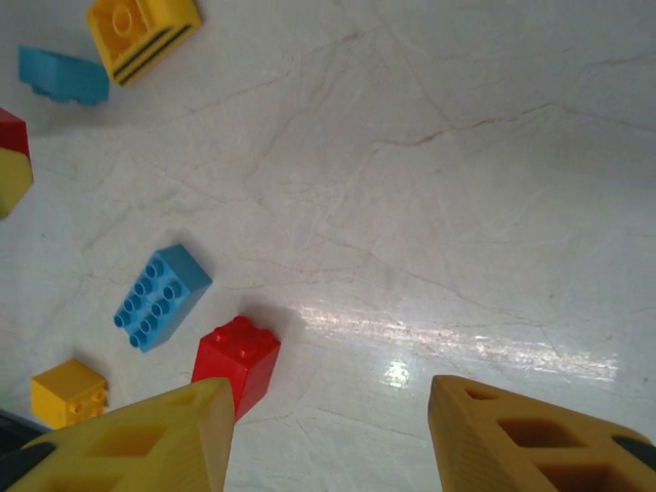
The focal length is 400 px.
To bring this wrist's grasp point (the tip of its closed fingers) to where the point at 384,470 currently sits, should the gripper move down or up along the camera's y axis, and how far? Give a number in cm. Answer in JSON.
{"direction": "down", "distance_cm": 8.3}

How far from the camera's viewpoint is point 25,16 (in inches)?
10.07

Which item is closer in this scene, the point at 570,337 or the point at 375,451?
the point at 570,337

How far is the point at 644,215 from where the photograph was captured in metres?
0.14

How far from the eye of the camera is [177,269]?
0.22 metres

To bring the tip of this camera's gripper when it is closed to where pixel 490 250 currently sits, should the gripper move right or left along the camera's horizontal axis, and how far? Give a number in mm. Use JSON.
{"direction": "right", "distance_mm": 67}

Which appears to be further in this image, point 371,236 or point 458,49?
point 371,236

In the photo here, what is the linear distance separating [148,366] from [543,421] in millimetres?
266

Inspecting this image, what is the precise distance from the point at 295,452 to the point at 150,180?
0.18 meters

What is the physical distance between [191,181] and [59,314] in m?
0.18

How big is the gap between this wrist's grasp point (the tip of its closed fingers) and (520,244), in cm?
10.9

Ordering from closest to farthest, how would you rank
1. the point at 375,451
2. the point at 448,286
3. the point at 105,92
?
the point at 448,286, the point at 375,451, the point at 105,92

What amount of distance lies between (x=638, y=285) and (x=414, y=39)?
126mm

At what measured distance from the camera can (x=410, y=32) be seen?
0.16m

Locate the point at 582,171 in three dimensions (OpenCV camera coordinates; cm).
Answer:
(9.5, -2.8, 14.6)

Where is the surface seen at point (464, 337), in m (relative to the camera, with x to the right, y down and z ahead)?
(0.063, 0.040, 0.178)

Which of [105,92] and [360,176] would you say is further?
[105,92]

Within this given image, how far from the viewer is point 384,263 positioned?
0.19 meters

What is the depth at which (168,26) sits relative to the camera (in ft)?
0.62

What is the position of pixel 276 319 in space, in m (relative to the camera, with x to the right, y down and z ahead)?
(-0.026, 0.039, 0.221)

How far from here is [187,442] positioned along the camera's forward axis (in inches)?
2.57

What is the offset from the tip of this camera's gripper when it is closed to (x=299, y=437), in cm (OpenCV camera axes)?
(-1.5, 7.5, 13.9)

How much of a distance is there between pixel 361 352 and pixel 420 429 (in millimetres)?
47

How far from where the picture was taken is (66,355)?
0.32m

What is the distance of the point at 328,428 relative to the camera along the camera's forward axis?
22.1 cm

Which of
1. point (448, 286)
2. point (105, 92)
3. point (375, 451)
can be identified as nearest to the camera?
point (448, 286)

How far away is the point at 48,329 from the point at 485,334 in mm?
329
